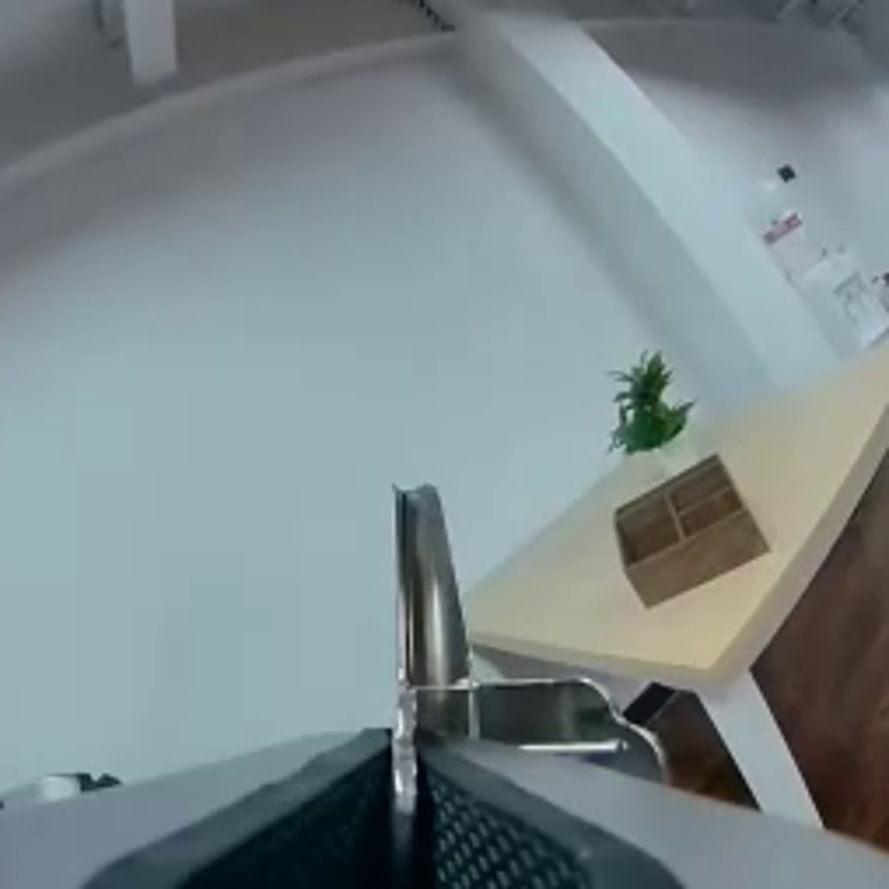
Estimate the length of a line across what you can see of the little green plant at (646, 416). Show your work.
Real size ≈ 18.0 cm
Opposite edges: (622, 373), (663, 446)
Size in pixels = √((663 - 622)² + (446 - 373)²) = 84 px
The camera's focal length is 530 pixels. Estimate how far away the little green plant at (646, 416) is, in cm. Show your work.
Distance = focal length × real size / size in pixels = 530 × 18.0 / 84 = 113.6 cm
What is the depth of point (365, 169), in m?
1.64
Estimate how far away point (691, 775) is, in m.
1.19
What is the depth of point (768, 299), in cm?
168.3
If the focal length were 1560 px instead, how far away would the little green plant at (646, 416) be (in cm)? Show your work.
Distance = focal length × real size / size in pixels = 1560 × 18.0 / 84 = 334.3 cm
